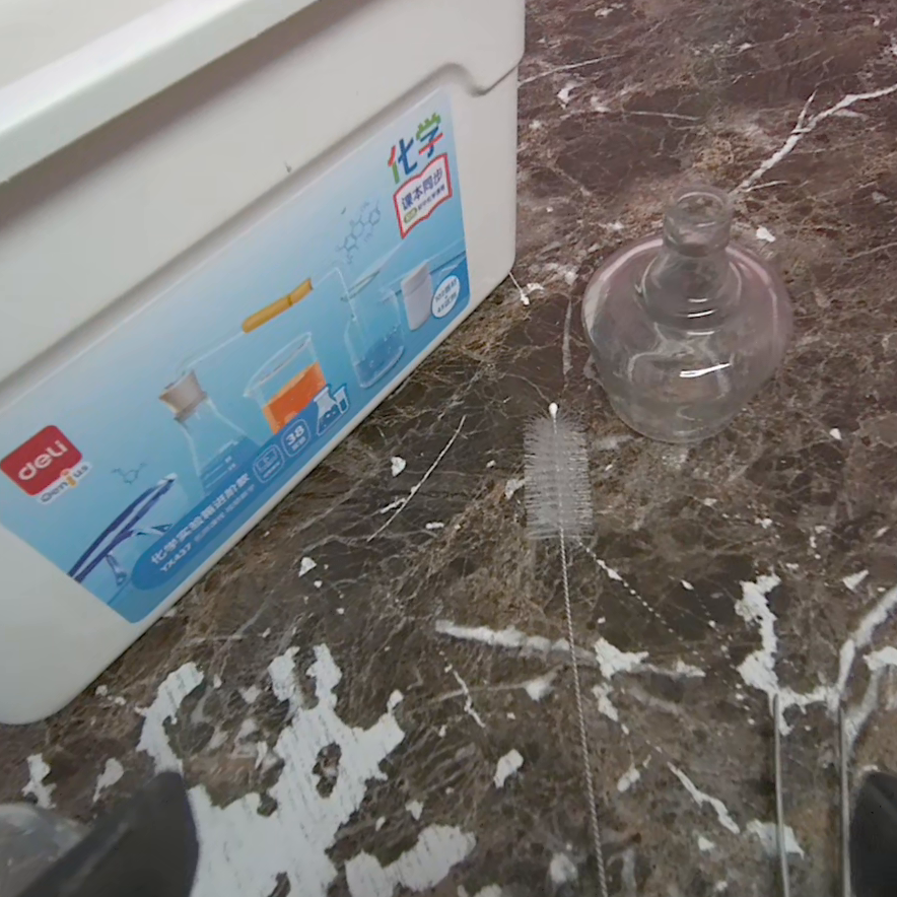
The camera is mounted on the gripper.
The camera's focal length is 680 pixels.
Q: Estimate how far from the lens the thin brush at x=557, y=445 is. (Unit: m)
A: 0.270 m
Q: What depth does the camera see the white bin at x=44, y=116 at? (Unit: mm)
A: 131 mm
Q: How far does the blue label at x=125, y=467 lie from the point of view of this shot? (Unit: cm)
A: 20.0 cm
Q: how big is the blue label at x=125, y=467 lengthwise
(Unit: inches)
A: 7.0 in
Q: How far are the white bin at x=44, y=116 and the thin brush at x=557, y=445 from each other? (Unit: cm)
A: 18.7 cm
